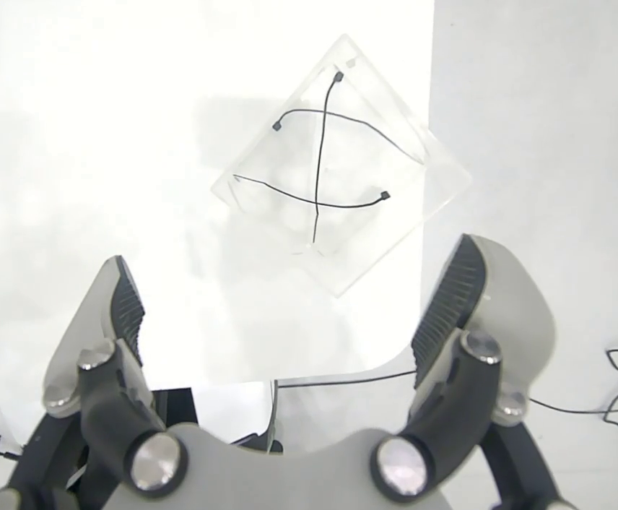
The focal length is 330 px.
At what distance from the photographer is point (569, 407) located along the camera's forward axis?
1.279 meters

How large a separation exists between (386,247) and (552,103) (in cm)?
102.2

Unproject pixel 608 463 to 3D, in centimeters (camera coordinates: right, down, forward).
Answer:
(113.4, 78.7, 138.7)

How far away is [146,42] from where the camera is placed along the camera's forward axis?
0.163 m

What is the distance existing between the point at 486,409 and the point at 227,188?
172mm

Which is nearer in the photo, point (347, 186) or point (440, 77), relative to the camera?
point (347, 186)

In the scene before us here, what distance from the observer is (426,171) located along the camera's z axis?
0.206 meters

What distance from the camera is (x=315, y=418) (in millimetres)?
1242

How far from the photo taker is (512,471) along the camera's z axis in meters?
0.074

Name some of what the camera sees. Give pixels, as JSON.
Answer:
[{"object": "clear square tray", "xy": [370, 255]}]

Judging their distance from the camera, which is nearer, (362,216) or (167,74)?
(167,74)

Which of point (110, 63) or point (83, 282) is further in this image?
point (83, 282)

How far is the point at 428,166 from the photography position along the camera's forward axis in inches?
8.11

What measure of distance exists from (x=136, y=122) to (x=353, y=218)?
146mm

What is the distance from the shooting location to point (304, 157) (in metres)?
0.195

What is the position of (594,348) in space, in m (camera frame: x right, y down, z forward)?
(0.948, 0.306, 1.193)

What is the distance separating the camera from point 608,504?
4.859ft

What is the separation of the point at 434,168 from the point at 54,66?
0.232 meters
